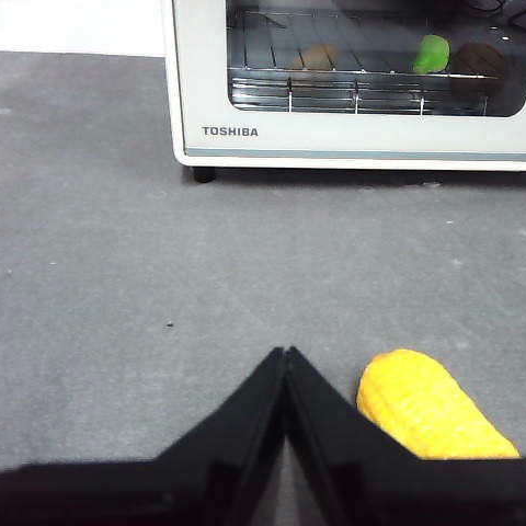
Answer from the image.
What move do the gripper fingers need, in their own frame, to reach the yellow corn cob?
Move the gripper 5.1 cm to the right, 5.4 cm down and 7.1 cm forward.

Is the oven left or right of the gripper, and by how much?
12.5 cm to the right, approximately.

Does the hand have to go higher or lower in its camera image to point at the oven?
Shift up, then it points at the oven.

